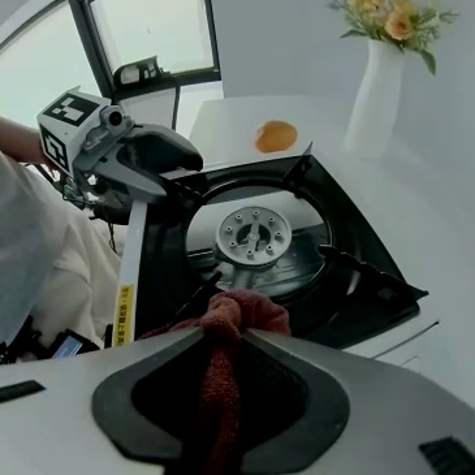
1. the round burner, width
Answer in metres. Answer in a sentence.
The round burner has a width of 0.067 m.
2. Taking depth into account, what's the distance between the round burner at pixel (257, 237) and the dark red cloth at pixel (227, 328), in metres? Answer in a sentence.
The distance of the round burner from the dark red cloth is about 0.102 m.
